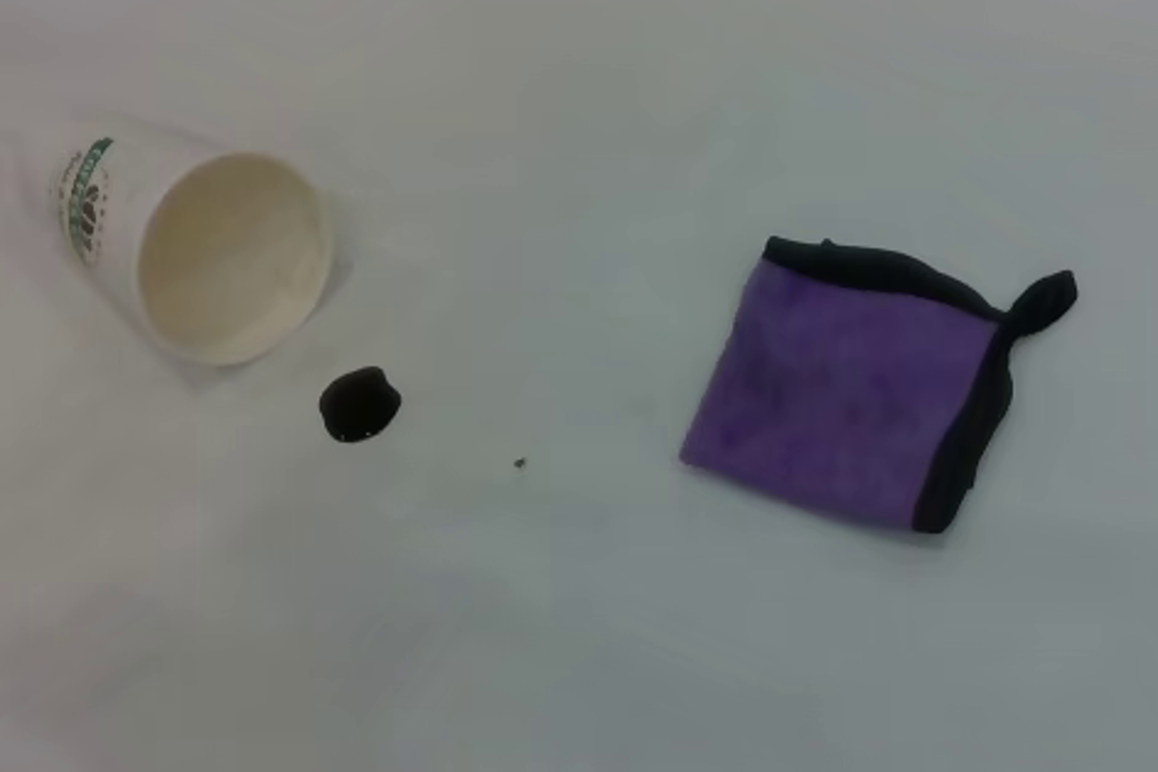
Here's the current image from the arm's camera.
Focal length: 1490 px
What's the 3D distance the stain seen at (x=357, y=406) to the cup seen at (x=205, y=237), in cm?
9.3 cm
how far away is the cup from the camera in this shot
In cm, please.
61.2 cm
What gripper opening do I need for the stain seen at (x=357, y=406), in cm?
2.9 cm
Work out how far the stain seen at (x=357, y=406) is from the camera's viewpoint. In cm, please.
61.0 cm
